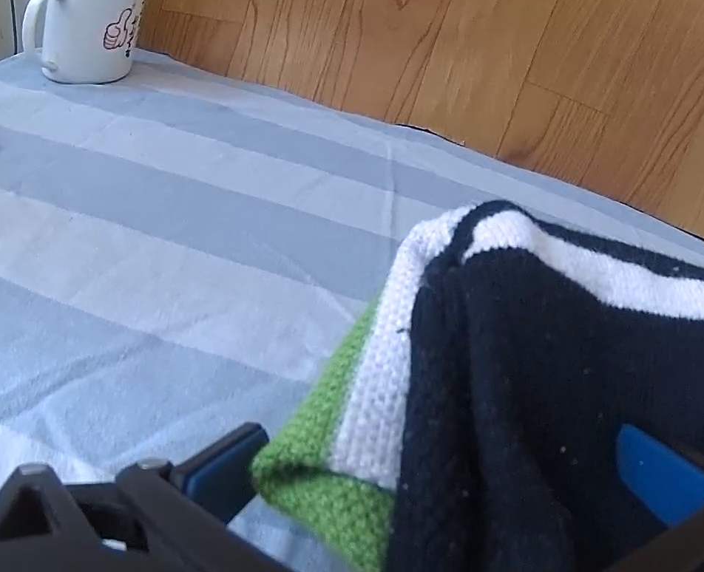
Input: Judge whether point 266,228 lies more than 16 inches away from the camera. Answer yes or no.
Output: No
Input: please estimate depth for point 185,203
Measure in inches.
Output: 11.5 inches
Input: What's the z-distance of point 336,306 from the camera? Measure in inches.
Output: 10.0 inches
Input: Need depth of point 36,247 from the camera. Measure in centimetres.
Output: 23.1 centimetres
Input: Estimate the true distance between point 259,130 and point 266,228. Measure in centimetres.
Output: 13.6 centimetres
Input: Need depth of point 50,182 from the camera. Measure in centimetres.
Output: 27.5 centimetres
